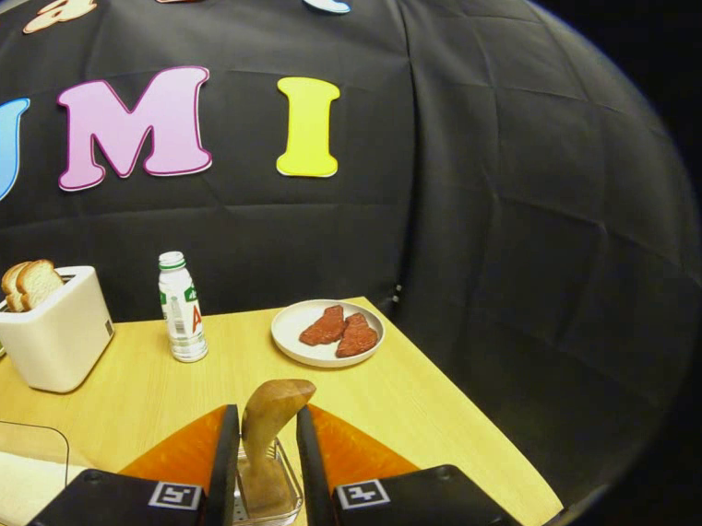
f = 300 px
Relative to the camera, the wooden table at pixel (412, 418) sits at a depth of 34.4 cm.
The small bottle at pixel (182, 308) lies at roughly 37.8 cm from the camera.
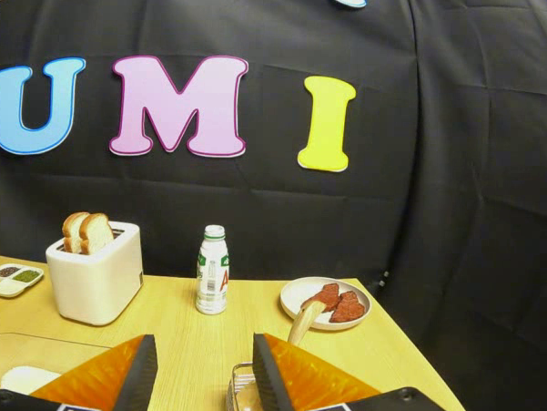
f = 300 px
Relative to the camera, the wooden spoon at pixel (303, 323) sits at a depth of 31.4 cm.
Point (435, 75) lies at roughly 83.2 cm from the camera.
